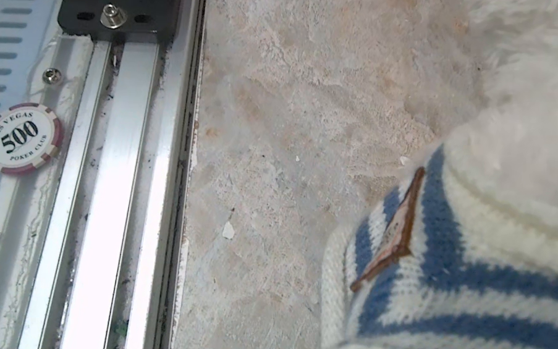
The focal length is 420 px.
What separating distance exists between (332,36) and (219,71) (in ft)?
0.26

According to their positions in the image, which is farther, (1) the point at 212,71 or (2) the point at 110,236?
(1) the point at 212,71

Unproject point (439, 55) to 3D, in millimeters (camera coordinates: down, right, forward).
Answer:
(-76, 112, 272)

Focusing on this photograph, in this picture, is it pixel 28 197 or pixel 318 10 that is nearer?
pixel 28 197

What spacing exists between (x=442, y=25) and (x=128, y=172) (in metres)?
0.23

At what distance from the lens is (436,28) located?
0.916 ft

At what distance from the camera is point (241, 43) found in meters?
0.28

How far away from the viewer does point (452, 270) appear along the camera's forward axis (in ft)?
0.31

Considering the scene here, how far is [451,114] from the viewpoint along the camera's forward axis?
256 mm

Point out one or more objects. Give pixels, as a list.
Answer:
- blue-and-white striped knitted shirt (521, 318)

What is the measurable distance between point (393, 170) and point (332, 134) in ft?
0.14

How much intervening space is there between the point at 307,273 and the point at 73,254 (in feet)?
0.41

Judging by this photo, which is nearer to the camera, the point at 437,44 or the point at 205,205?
the point at 205,205

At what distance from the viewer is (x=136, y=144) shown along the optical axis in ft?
0.83

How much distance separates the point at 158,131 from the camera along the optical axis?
26.0cm

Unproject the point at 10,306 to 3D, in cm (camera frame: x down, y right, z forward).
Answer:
(5.8, -12.9, 22.6)

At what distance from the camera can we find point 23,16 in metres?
0.28

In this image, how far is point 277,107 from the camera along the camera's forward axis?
26.2 centimetres
